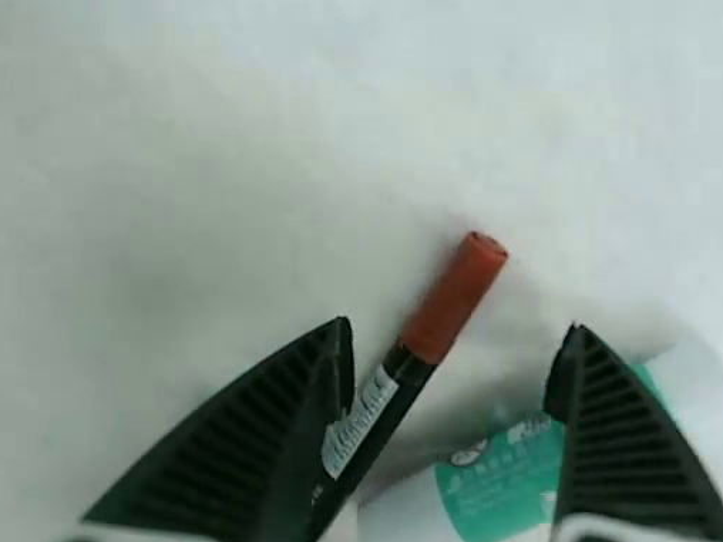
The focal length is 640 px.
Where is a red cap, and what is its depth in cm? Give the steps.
Position in the image: (431, 330)
Edges: (416, 354), (492, 239)
Apparent size = √((492 - 416)² + (354 - 239)²) = 138 px
Physical size ≈ 3.2 cm
Distance = focal length × physical size / apparent size = 640 × 3.2 / 138 = 14.8 cm
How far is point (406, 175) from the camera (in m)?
0.137
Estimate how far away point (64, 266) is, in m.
0.148
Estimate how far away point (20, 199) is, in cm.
14.2
